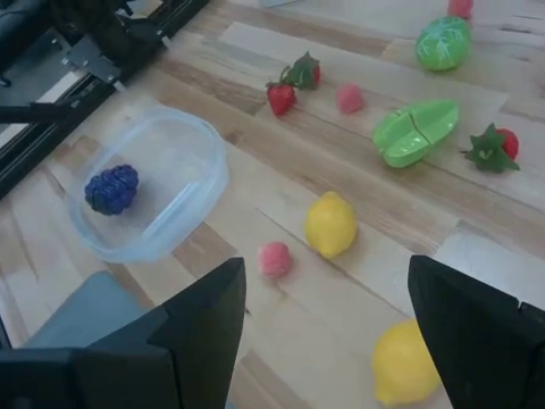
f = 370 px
The picture puts point [279, 381] at a depth of 276 millimeters.
In camera coordinates, point [474, 324] has a depth of 71 millimeters.
Depth comparison of point [207, 33] and point [512, 208]: the farther is point [207, 33].
Between point [402, 81] and point [361, 295], the one more in the foreground is point [361, 295].
